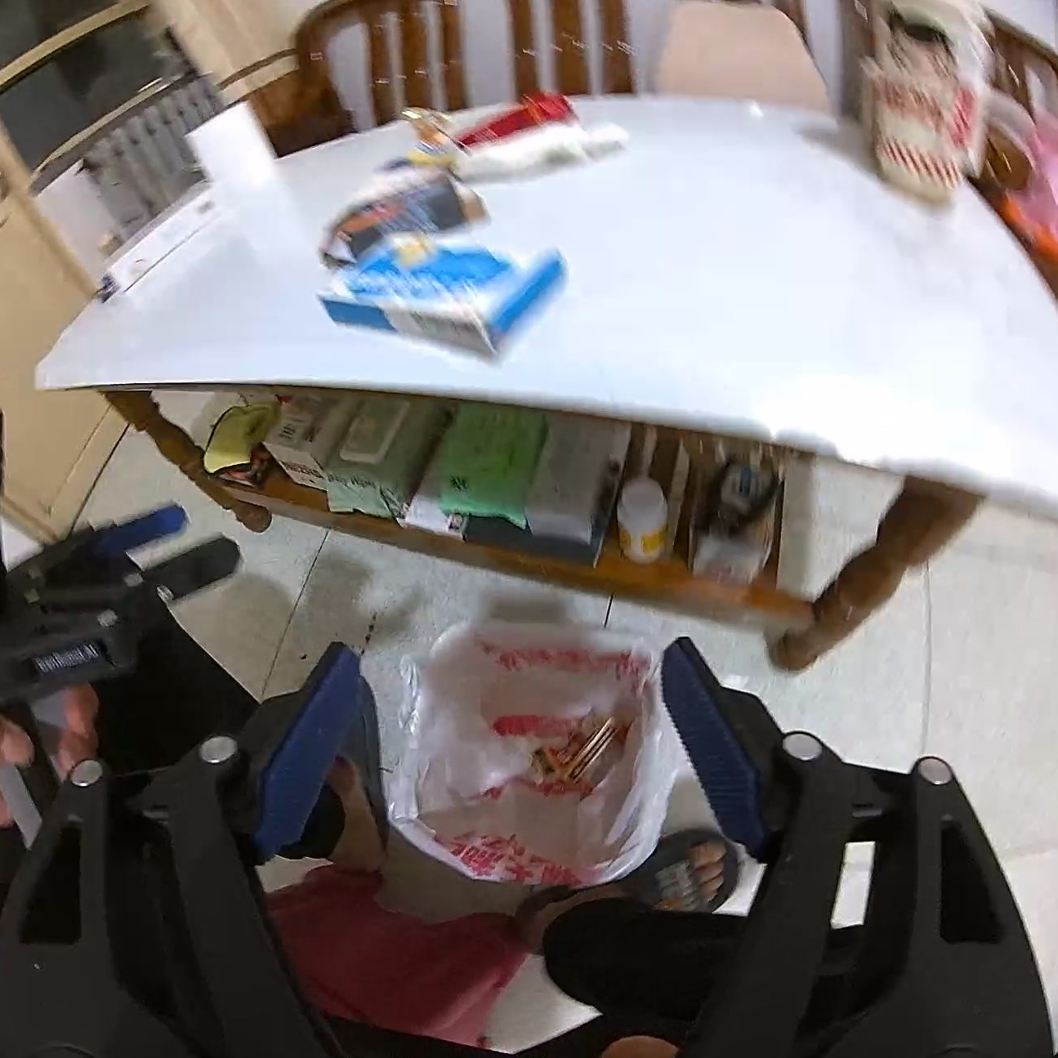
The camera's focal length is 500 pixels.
For the blue-white box at pixel (446, 295) versus the white bottle in the camera frame, the vertical direction is up.
The horizontal direction the blue-white box at pixel (446, 295) must move in the image to reach the white bottle is right.
Vertical direction in the photo, the small yellow-red box at pixel (581, 752) to the blue-white box at pixel (446, 295): up.
toward the small yellow-red box at pixel (581, 752), the camera-relative depth direction for the blue-white box at pixel (446, 295): farther
Pushing the blue-white box at pixel (446, 295) to the white bottle moves it, in depth from the camera, farther
